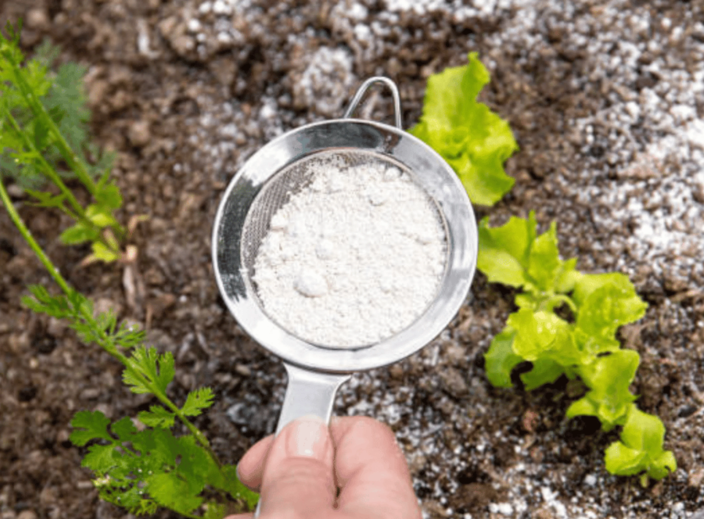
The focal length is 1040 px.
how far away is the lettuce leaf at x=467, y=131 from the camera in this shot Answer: approx. 13.0 inches
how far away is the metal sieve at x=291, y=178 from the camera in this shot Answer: approx. 12.3 inches
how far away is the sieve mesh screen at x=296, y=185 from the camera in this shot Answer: approx. 12.3 inches
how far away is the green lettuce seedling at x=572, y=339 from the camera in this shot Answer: approx. 12.0 inches
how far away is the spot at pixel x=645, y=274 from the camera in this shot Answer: approx. 13.0 inches
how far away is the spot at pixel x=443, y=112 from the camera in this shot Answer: approx. 13.2 inches
